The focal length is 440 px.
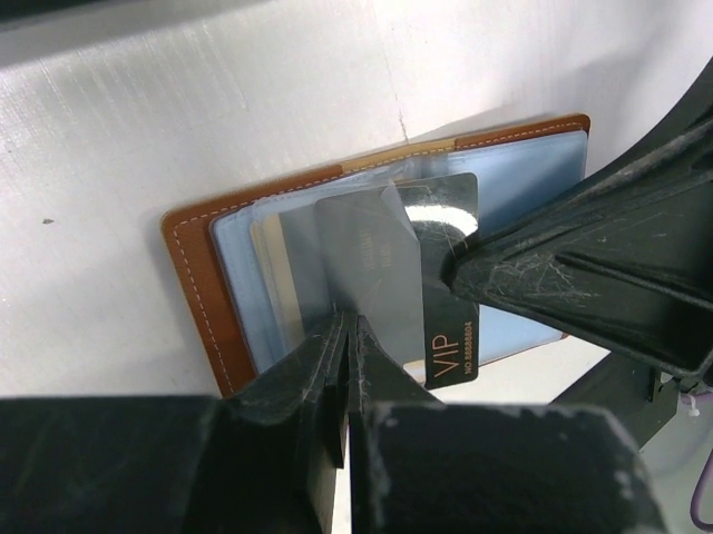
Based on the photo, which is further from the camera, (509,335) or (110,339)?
(509,335)

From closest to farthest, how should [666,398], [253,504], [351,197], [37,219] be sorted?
1. [253,504]
2. [37,219]
3. [351,197]
4. [666,398]

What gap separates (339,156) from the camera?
0.140 meters

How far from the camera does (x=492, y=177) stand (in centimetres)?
15.7

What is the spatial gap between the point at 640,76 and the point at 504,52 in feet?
0.293

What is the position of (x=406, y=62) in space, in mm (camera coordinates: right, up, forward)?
(14, 67, 140)

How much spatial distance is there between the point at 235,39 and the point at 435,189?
7.4 centimetres

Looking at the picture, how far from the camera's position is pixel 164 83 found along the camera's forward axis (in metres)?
0.109

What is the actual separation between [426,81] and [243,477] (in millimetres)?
137

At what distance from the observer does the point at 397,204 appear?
0.142 meters

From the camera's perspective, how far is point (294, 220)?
0.131 meters

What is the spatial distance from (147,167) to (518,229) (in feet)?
0.375

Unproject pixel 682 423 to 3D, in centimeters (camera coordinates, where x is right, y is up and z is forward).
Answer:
(29.5, -14.0, 39.5)

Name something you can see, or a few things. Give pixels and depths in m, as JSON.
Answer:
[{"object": "black card", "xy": [446, 322], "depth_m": 0.167}]

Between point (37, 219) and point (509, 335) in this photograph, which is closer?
point (37, 219)

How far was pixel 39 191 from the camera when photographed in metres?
0.104

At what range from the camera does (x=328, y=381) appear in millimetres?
89

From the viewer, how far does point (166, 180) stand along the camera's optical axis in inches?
4.61
